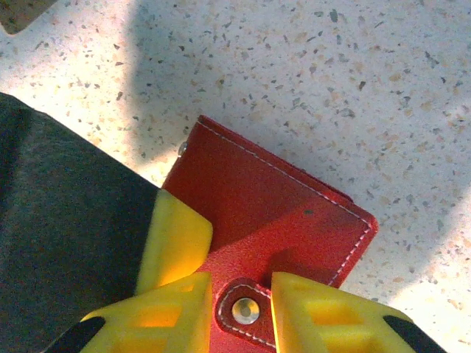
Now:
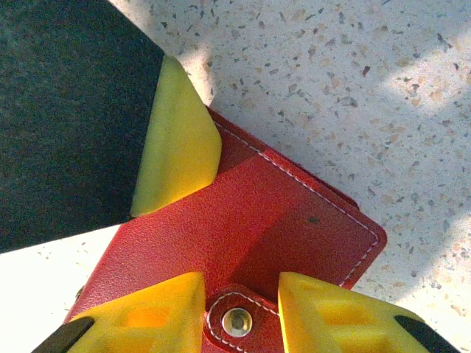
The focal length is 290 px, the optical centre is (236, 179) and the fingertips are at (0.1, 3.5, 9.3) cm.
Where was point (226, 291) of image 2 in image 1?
[234, 284]
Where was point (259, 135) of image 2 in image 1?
[266, 145]
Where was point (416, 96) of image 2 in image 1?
[408, 107]
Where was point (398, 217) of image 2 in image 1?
[395, 216]
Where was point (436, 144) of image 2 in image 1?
[428, 149]
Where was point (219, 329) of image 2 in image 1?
[229, 318]
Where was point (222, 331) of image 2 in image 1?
[233, 320]
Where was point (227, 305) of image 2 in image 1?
[236, 296]
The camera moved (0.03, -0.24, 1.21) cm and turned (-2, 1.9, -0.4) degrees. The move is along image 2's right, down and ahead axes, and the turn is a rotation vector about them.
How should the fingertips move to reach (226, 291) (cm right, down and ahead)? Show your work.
In image 1: (234, 284)
Lens distortion: small
Corrected for the turn = (234, 284) rotated by (2, -1.9, 0.4) degrees = (224, 273)
Shift in y = 273 - 291 = -18 px
Pixels from centre = 273 - 179 = 94 px
Depth = (focal length × move down - pixels from centre × move ahead) / shift = (290 × (-0.24) - 94 × 1.21) / (-18) = (-69.6 - 113.74) / (-18) = -183.34 / (-18) = 10.2 cm
Right of the camera = (x - centre x) × depth / focal length = (226 - 236) × 10.2 / 290 = -0.4 cm
Down from the camera = (y - centre y) × depth / focal length = (291 - 179) × 10.2 / 290 = 3.9 cm
Offset = (right, down, depth) - fingertips = (-0.4, 3.9, 10.2) - (0.1, 3.5, 9.3) = (-0.5, 0.4, 0.9) cm
Is that point where the fingertips would close? maybe
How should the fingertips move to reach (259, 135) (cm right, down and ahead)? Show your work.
In image 1: (266, 145)
Lens distortion: small
Corrected for the turn = (266, 145) rotated by (2, -1.9, 0.4) degrees = (257, 135)
Shift in x = 257 - 259 = -2 px, too small to triangulate
Depth ≈ 10.9 cm
Right of the camera = (x - centre x) × depth / focal length = (259 - 236) × 10.9 / 290 = 0.9 cm
Down from the camera = (y - centre y) × depth / focal length = (135 - 179) × 10.9 / 290 = -1.7 cm
Offset = (right, down, depth) - fingertips = (0.9, -1.7, 10.9) - (0.1, 3.5, 9.3) = (0.8, -5.2, 1.6) cm
Is that point where the fingertips would close? no
